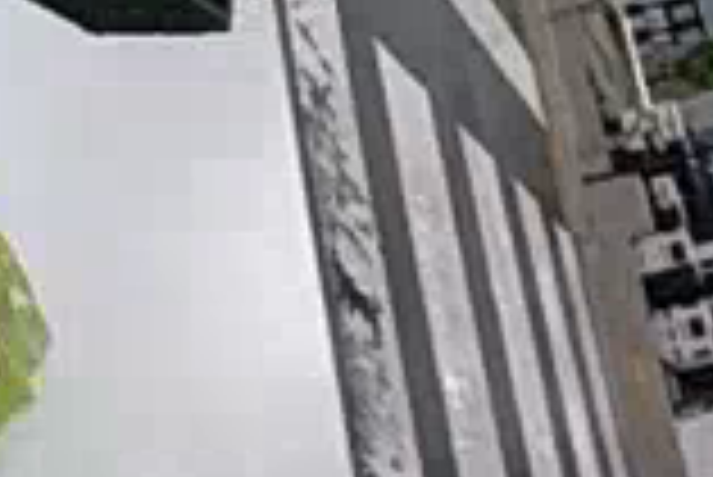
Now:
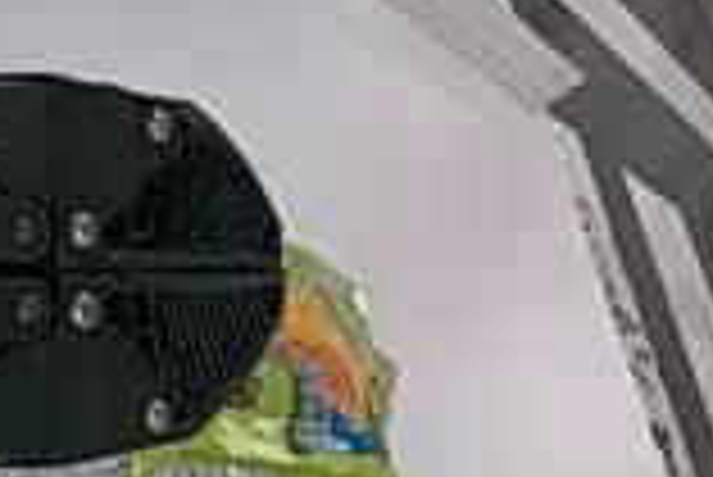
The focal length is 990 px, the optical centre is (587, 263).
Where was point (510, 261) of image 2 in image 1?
[207, 126]
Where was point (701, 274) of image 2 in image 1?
[439, 159]
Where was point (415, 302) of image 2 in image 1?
[102, 152]
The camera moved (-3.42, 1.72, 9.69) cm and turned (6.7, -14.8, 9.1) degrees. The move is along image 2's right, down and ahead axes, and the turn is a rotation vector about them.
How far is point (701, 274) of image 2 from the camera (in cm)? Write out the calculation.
Same point in image 1: (439, 159)
Lens distortion: small
Without the rotation = (439, 159) rotated by (-6.7, 14.8, -9.1) degrees = (690, 280)
Shift in x = 690 - 701 = -11 px
Pixels from centre = 690 - 587 = 103 px
Depth = (focal length * move right - pixels from centre * move ahead) / shift = (990 * (-3.42) - 103 * 9.69) / (-11) = (-3385.8 - 998.07) / (-11) = -4383.87 / (-11) = 398.5 cm
